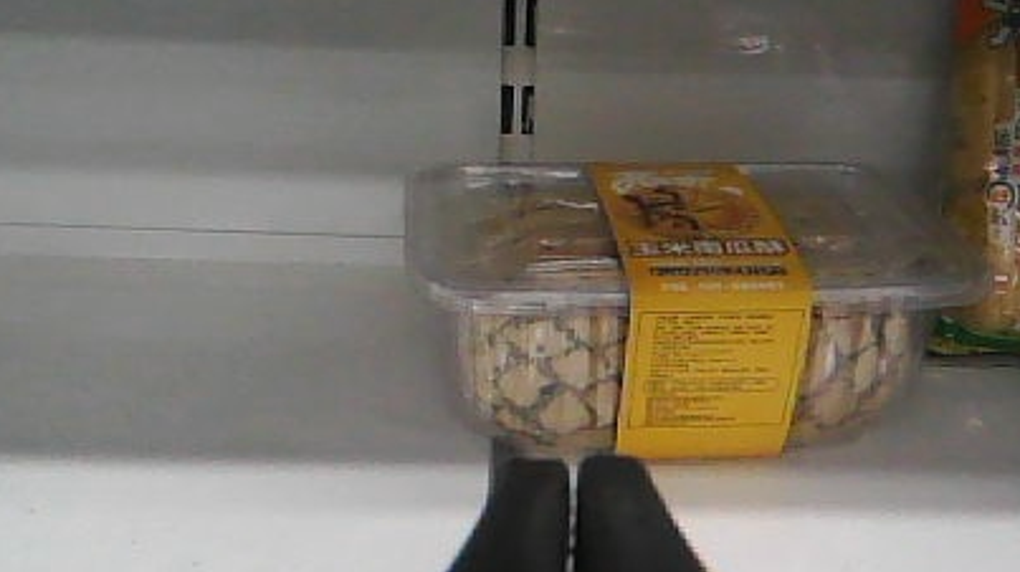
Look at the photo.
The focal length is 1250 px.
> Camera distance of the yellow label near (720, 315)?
The depth is 48.3 centimetres.
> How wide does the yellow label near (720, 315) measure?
That'd be about 7.1 centimetres.
